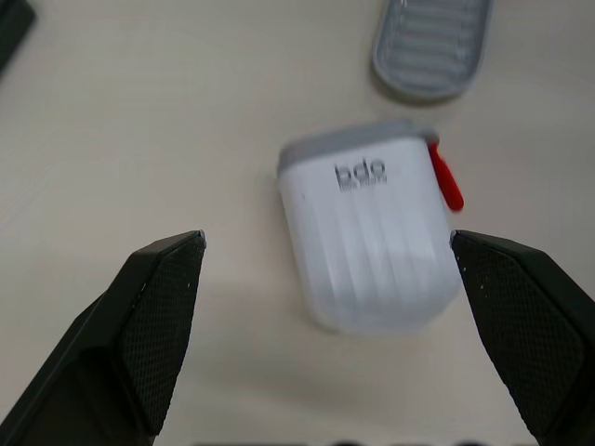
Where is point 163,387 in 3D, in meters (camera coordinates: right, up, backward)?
(-0.026, -0.033, -0.072)

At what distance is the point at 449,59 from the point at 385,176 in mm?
108

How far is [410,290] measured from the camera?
0.417 feet

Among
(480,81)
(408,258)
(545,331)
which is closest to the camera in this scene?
(545,331)

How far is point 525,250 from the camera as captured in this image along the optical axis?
7.7 centimetres

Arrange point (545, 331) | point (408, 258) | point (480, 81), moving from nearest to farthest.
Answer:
point (545, 331), point (408, 258), point (480, 81)

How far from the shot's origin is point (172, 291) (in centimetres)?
7.7

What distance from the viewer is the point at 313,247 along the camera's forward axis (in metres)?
0.140

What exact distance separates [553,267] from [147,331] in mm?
78

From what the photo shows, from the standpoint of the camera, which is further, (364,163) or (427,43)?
(427,43)

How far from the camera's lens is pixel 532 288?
0.068 metres

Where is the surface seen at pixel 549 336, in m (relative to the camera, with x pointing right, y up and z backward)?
(0.044, -0.020, -0.063)

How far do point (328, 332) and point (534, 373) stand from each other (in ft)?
0.265

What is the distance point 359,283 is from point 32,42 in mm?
284

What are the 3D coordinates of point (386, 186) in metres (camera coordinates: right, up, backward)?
(0.035, 0.014, -0.143)

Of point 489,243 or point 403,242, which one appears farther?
point 403,242

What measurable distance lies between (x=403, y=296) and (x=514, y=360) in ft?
0.175

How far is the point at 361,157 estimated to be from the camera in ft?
0.486

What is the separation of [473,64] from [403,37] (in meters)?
0.043

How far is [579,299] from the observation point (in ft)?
0.208

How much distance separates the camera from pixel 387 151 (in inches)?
5.86

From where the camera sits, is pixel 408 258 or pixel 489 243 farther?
pixel 408 258

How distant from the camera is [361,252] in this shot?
13.5 centimetres
